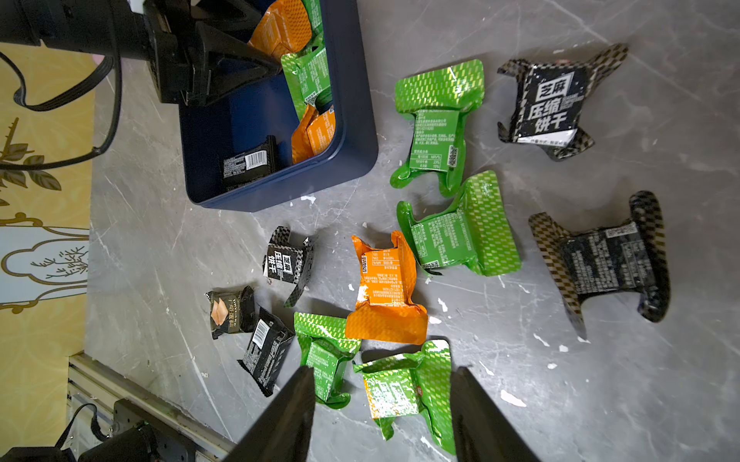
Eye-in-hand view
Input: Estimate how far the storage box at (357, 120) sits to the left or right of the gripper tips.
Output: It's 0.016 meters to the left.
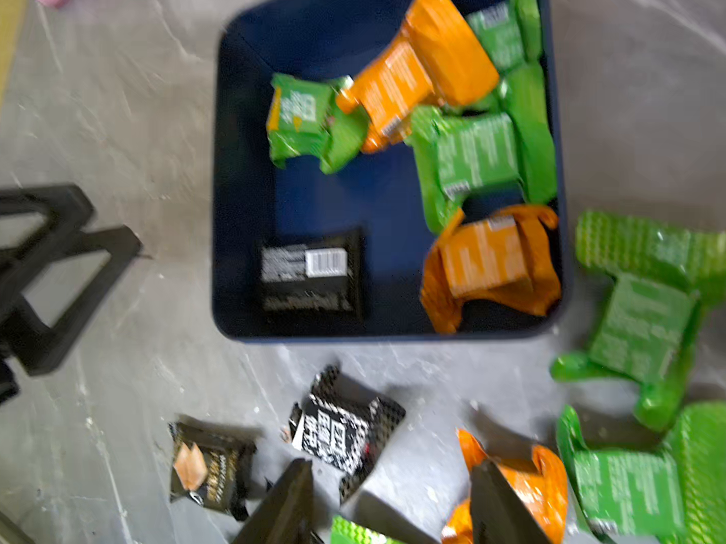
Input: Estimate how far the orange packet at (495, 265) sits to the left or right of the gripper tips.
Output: It's 0.057 meters to the right.
